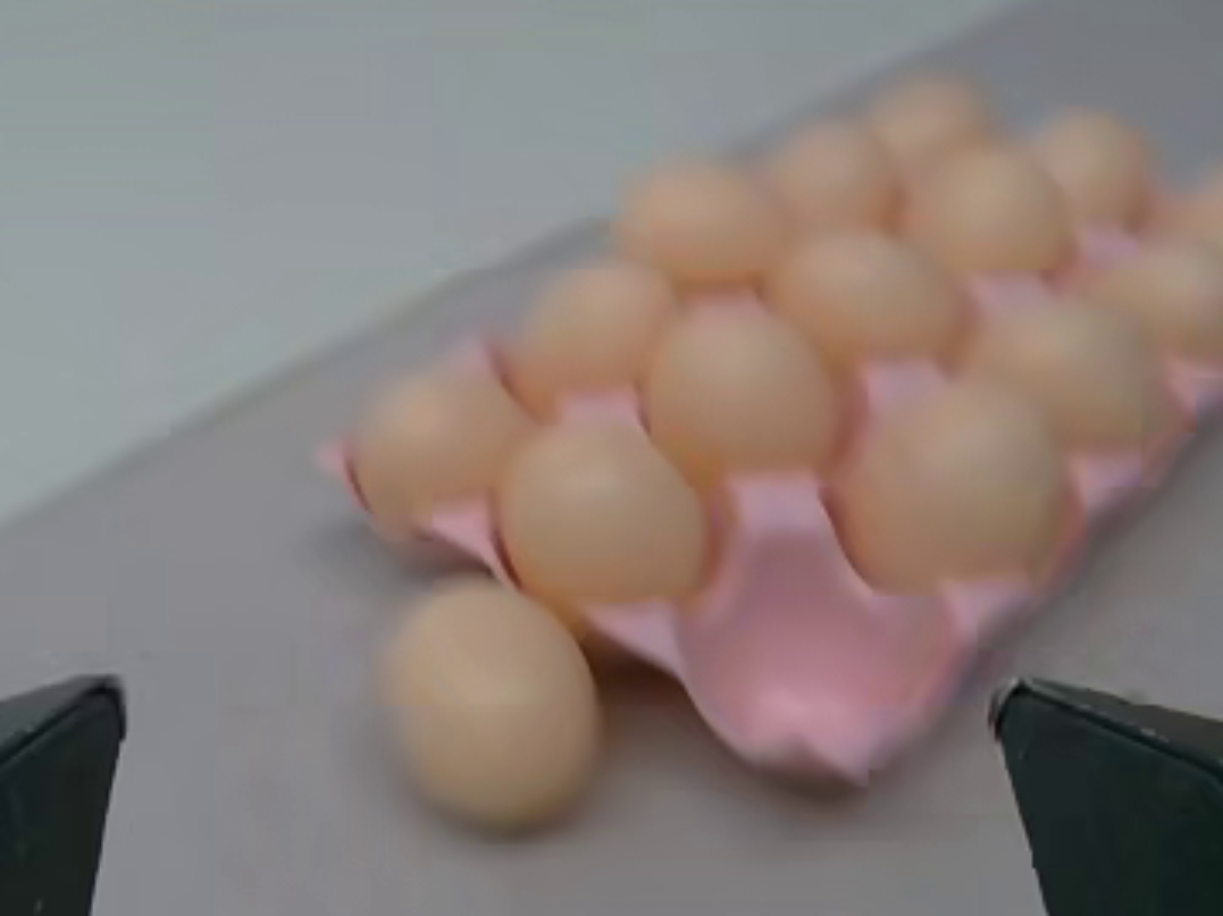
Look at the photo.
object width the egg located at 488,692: 0.036 metres.
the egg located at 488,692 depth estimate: 0.228 metres.
